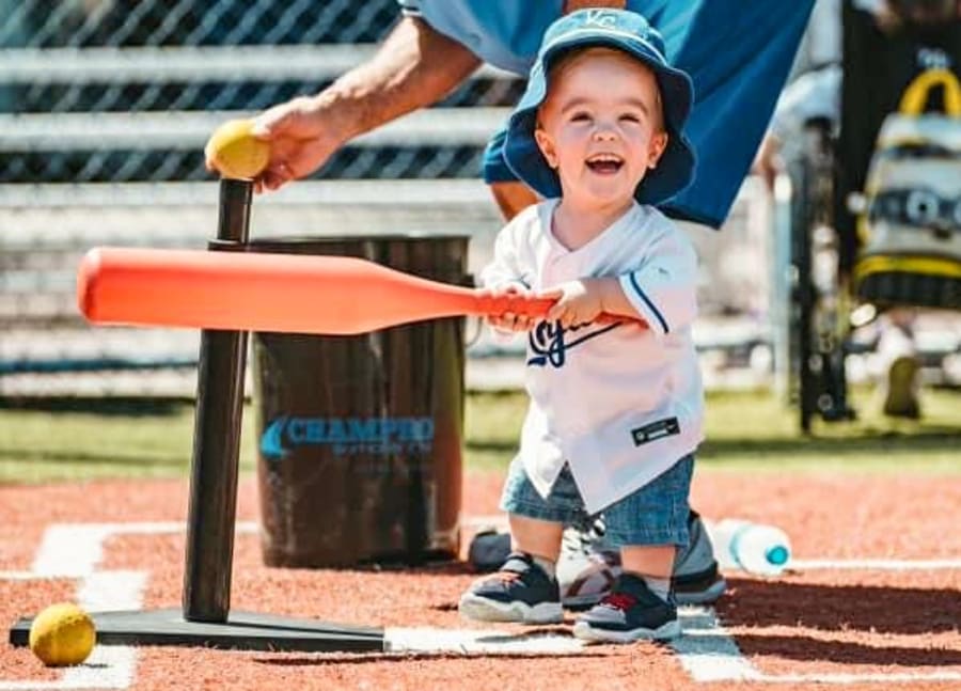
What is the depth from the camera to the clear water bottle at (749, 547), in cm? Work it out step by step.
Opposite edges: (710, 540), (792, 556)
Actual size parallel to the image plane ≈ 17.9 cm
Size in the image = √((792 − 710)² + (556 − 540)²) = 84 px
Focal length ≈ 3330 px
Distance from the camera = focal length × actual size ÷ size in the image = 3330 × 17.9 ÷ 84 = 709.6 cm
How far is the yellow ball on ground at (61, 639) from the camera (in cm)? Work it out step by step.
Opposite edges: (28, 635), (96, 635)
Actual size parallel to the image plane ≈ 11.0 cm
Size in the image = 96 − 28 = 68 px
Distance from the camera = focal length × actual size ÷ size in the image = 3330 × 11.0 ÷ 68 = 538.7 cm
